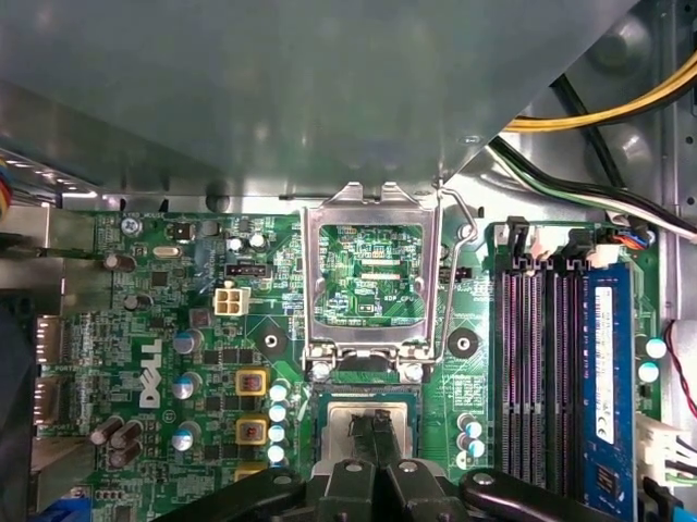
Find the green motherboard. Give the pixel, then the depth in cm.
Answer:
(162, 360), 16.7 cm

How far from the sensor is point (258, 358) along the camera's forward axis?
0.17 meters

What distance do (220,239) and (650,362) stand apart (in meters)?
0.17

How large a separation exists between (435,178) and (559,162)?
2.94 inches

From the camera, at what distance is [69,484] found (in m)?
0.15

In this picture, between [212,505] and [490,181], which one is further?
[490,181]

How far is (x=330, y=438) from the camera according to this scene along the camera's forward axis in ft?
0.52

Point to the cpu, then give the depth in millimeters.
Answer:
[337,418], 159 millimeters

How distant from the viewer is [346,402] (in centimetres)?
16.0

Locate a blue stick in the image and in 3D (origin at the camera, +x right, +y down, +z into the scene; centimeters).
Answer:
[611, 381], at (9.0, 4.0, 14.7)

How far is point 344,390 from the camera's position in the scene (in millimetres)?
164

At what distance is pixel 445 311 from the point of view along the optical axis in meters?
0.16

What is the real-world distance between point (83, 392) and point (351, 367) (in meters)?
0.10

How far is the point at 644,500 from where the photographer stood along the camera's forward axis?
0.487ft

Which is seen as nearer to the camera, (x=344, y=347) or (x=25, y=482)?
(x=25, y=482)

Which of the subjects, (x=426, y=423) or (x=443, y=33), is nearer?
(x=443, y=33)

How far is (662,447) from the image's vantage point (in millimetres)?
147

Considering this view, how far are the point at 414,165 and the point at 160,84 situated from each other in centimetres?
7.4

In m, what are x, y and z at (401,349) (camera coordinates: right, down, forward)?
(0.020, 0.032, 0.167)

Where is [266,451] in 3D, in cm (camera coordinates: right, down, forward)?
(-3.1, 7.0, 16.2)
